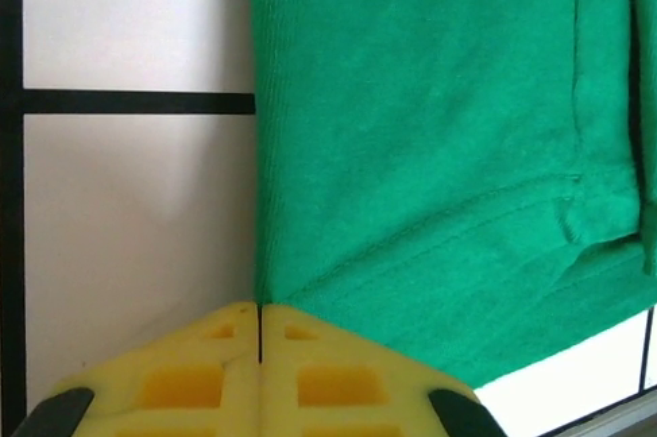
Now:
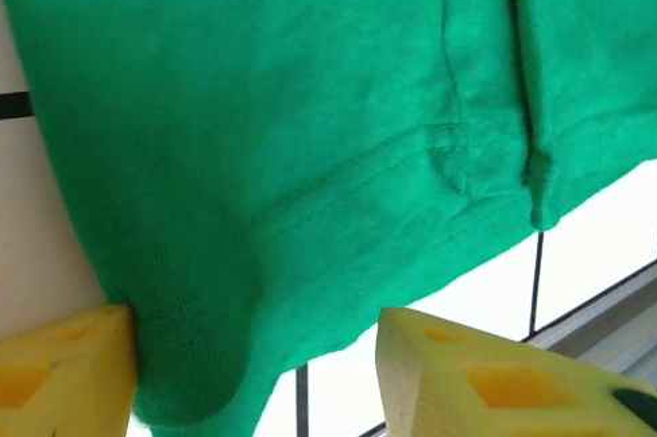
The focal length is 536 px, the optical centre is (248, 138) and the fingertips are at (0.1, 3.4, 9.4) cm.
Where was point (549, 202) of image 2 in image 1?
out of view
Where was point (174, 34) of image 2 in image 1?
[375, 53]
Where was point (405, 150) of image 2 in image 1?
[536, 195]
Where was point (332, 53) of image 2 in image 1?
[489, 92]
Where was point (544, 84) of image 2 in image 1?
out of view
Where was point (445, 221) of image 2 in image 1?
[562, 269]
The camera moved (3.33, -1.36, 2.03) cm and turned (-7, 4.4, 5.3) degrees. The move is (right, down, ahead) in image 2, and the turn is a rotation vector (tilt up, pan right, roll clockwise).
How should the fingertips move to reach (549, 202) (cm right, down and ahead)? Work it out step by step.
Same point in image 1: out of view, so can't triangulate
Depth by eye ≈ 15.8 cm
Right of the camera = (x - centre x) * depth / focal length = (549 - 248) * 15.8 / 536 = 8.9 cm
Down from the camera = (y - centre y) * depth / focal length = (202 - 138) * 15.8 / 536 = 1.9 cm
Offset = (right, down, depth) - fingertips = (8.9, 1.9, 15.8) - (0.1, 3.4, 9.4) = (8.8, -1.5, 6.4) cm
Between the fingers? no
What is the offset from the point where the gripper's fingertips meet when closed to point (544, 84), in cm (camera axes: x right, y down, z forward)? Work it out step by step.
Same point in image 1: out of view, so can't triangulate
Depth by eye ≈ 14.6 cm
Right of the camera = (x - centre x) * depth / focal length = (544 - 248) * 14.6 / 536 = 8.1 cm
Down from the camera = (y - centre y) * depth / focal length = (84 - 138) * 14.6 / 536 = -1.5 cm
Offset = (right, down, depth) - fingertips = (8.1, -1.5, 14.6) - (0.1, 3.4, 9.4) = (8.0, -4.9, 5.2) cm
Between the fingers? no
